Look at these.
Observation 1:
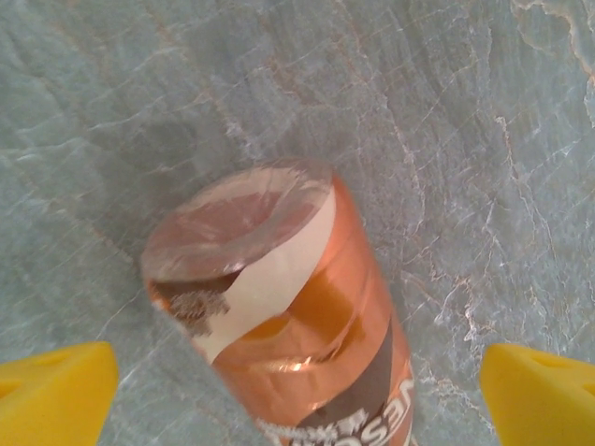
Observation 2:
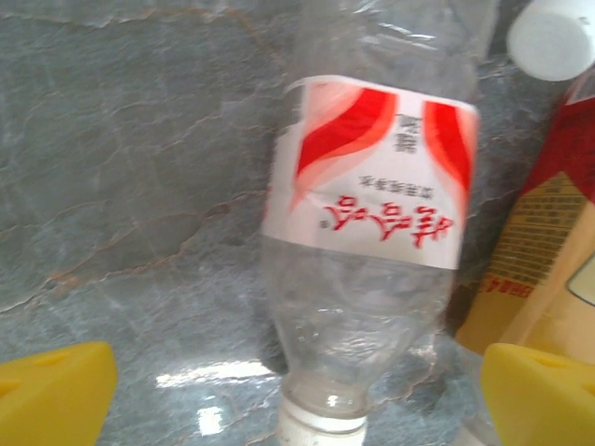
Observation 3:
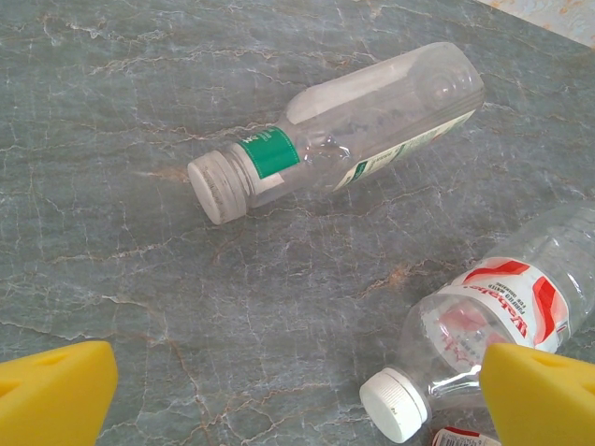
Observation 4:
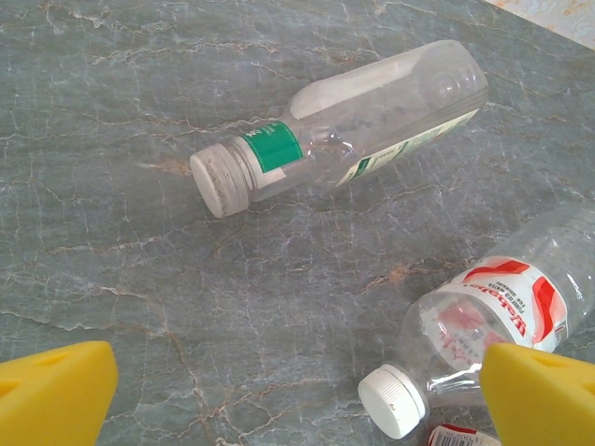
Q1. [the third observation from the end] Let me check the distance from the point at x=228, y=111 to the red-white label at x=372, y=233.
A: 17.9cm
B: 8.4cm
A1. B

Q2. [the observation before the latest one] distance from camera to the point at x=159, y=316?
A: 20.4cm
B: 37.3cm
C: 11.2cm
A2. A

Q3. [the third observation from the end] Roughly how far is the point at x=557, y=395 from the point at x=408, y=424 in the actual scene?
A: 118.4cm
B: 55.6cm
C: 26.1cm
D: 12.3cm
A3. D

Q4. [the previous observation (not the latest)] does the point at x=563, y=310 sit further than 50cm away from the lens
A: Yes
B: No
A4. B

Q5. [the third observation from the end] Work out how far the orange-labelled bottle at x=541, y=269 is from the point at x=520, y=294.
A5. 1.2cm

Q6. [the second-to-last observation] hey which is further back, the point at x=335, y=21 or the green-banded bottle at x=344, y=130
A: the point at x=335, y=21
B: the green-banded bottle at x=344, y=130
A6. A

